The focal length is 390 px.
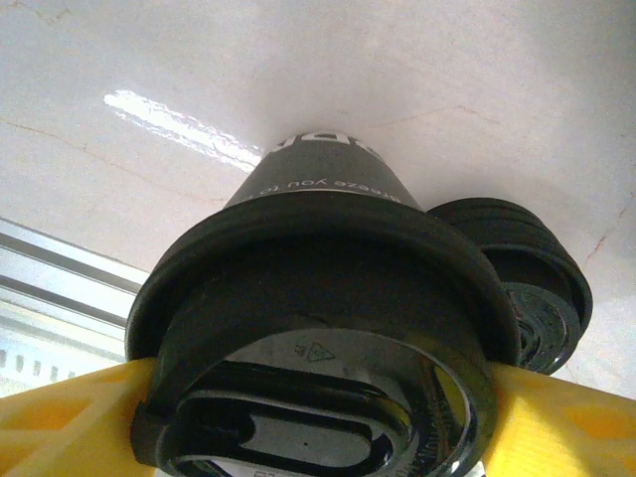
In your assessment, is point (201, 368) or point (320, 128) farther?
point (320, 128)

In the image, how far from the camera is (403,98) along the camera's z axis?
0.16m

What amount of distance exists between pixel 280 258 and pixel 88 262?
0.593 feet

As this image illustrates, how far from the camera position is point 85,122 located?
0.17 meters

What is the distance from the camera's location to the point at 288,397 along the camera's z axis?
0.07 meters

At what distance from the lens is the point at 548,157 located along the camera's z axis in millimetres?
172

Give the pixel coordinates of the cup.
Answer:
[308,190]

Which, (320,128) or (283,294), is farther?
(320,128)

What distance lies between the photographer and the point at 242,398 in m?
0.07

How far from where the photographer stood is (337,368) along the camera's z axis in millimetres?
76

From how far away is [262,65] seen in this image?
0.16 metres

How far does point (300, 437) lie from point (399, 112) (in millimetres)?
132

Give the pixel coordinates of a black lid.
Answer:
(318,328)

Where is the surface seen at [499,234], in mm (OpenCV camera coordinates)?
(75, -2, 158)

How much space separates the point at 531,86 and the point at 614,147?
49mm

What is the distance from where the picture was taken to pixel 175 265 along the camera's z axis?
7.8cm

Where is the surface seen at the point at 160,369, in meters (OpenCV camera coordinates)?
(-0.029, 0.024, 0.073)

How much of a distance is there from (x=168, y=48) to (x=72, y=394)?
5.30 inches
